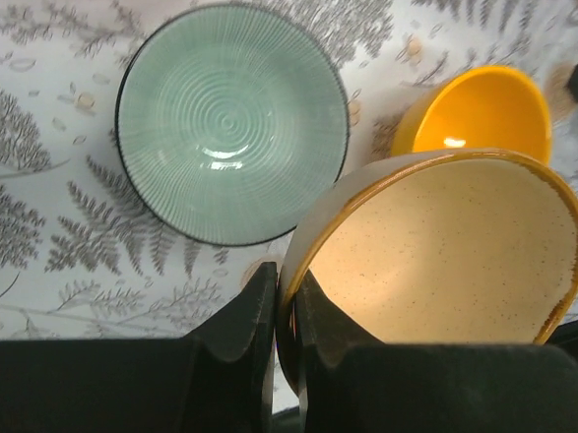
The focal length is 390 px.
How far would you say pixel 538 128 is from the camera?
25.5 centimetres

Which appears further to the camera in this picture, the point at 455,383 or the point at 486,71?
the point at 486,71

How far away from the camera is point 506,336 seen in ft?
0.51

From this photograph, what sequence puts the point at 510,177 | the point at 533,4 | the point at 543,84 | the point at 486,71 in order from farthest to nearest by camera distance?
the point at 543,84 → the point at 533,4 → the point at 486,71 → the point at 510,177

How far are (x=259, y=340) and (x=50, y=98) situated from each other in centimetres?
19.2

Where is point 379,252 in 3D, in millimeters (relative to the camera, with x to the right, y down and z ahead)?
(41, 16, 177)

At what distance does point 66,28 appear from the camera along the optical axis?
0.20 m

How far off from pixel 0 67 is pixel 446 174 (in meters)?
0.22

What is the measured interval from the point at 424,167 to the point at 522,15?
0.871 feet

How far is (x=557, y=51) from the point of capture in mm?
311

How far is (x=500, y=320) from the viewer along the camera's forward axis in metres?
0.16

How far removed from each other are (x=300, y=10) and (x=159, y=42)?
0.11 meters

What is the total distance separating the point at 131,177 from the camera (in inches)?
6.74

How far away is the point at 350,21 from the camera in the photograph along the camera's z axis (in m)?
0.25

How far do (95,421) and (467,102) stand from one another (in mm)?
281

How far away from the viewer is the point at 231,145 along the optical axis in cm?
22.5

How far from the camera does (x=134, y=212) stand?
0.756 feet

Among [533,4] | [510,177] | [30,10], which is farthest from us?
[533,4]

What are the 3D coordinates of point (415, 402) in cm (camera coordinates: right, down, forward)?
(1.0, 1.5, 3.0)

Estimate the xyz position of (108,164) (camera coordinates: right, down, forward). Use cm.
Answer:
(-10.3, -2.9, 22.0)

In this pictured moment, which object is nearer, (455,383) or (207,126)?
(455,383)

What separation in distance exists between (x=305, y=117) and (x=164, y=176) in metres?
0.08

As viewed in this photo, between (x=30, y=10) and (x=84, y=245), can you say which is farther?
(x=84, y=245)
